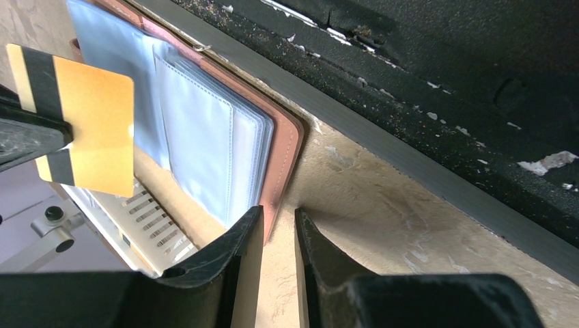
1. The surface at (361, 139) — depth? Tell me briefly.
Along the camera's viewing axis, the surface at (361, 139) is 4.2 in out.
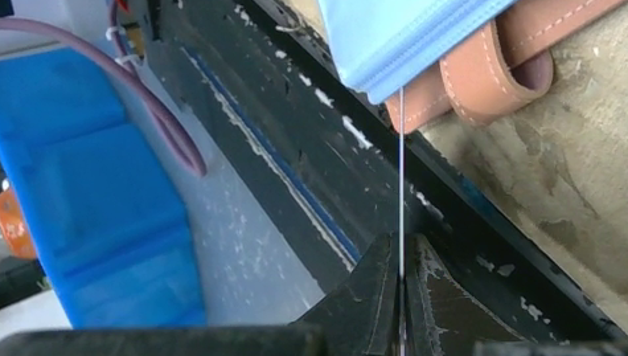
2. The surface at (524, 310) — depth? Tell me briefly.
Along the camera's viewing axis, the surface at (524, 310) is 6.5 in out.
